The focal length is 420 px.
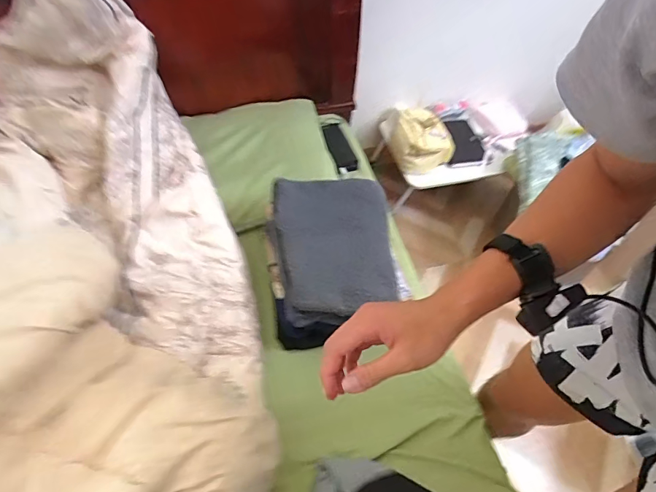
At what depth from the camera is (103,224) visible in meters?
0.999

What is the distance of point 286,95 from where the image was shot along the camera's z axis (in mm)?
1577

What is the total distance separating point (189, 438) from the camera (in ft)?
2.034

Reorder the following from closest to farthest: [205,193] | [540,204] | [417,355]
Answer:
[417,355]
[540,204]
[205,193]

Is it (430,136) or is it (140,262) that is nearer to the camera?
(140,262)

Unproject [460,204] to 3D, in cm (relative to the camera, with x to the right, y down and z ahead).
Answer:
(57.2, -18.0, 180.5)

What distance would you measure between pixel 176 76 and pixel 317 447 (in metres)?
1.051

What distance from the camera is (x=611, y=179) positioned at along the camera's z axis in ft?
1.411

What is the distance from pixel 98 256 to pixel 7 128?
18.95 inches

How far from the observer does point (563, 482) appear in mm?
1191

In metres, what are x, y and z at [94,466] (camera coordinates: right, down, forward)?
(-0.338, 0.319, 0.610)

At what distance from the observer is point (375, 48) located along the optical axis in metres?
1.314

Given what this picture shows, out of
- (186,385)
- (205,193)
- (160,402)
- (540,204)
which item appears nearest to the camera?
(540,204)

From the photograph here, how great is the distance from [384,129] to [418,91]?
221mm

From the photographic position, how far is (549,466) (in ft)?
3.975

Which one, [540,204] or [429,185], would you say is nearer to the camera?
[540,204]

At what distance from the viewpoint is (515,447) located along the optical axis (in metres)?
1.246

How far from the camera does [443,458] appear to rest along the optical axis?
0.795 meters

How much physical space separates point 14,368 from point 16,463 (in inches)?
5.09

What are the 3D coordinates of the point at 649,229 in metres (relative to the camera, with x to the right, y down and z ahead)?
(0.319, -0.016, 0.414)

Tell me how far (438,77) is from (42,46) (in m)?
1.319

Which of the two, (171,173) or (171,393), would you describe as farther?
(171,173)

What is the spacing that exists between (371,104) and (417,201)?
451 mm
